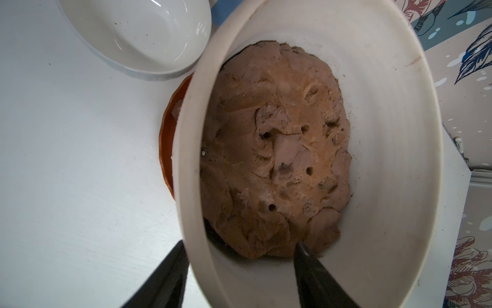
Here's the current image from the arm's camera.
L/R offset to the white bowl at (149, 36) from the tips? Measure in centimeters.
About 10.8 cm to the left, I think.
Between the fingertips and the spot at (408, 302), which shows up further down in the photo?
In the photo, the spot at (408, 302) appears further down.
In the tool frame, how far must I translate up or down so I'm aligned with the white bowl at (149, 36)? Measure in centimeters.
It's 10.8 cm up.
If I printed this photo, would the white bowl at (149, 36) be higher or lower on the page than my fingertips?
The white bowl at (149, 36) is higher in the photo.
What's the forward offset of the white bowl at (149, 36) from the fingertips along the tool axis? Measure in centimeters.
Still 17.1 cm.
